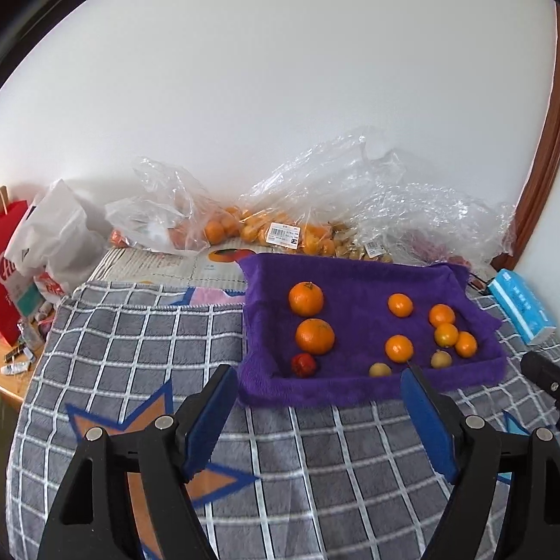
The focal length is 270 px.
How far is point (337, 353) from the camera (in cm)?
29.6
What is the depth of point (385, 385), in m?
0.243
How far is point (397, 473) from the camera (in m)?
0.200
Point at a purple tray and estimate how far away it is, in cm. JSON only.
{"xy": [358, 288], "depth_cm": 39.7}
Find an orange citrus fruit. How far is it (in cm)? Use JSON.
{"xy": [315, 337], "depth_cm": 27.2}
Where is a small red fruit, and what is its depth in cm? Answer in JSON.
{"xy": [303, 364], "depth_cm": 25.2}
